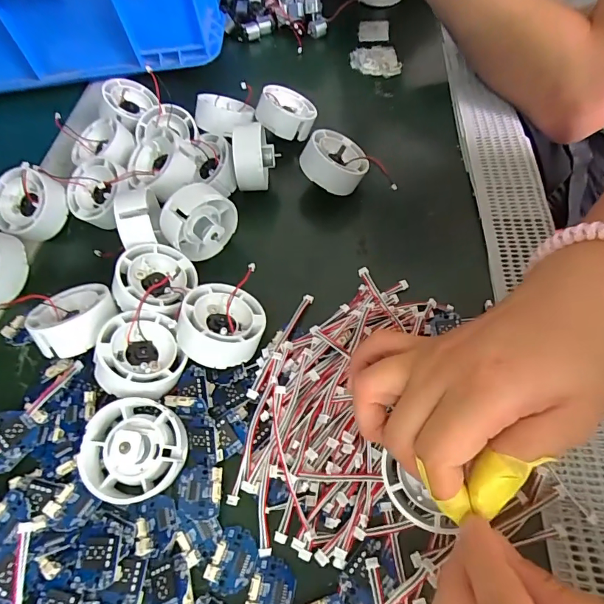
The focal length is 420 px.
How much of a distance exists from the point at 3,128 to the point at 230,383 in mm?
480

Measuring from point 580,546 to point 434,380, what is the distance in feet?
0.421

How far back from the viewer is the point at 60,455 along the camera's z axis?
24.3cm

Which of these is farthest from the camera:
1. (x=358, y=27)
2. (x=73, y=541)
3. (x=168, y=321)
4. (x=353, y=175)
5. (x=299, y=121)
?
(x=358, y=27)

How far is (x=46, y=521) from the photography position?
22.1cm

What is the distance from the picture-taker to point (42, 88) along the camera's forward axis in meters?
0.467

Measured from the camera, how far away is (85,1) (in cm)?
38.8

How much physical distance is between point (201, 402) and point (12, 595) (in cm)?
13.1

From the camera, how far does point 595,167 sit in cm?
55.8

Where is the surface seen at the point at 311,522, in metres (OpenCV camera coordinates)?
(0.005, 0.113, 0.214)

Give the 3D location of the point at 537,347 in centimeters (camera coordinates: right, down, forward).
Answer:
(9.1, 1.8, 16.4)

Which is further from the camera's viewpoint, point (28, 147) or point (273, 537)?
point (28, 147)

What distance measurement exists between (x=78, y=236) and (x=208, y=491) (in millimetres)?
248

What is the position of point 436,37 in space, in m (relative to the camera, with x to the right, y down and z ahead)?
(0.173, -0.342, 0.545)

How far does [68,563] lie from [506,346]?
0.782ft

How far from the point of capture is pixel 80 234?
35.3 centimetres

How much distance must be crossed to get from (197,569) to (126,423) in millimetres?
85

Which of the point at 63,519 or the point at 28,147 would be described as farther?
the point at 28,147

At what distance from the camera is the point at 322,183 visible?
34.0 cm

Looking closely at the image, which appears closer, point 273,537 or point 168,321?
point 273,537

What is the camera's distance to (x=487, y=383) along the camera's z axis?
6.29 inches

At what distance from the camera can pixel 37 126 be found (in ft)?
1.655

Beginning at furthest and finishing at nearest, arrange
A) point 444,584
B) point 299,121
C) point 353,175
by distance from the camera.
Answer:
point 299,121
point 353,175
point 444,584
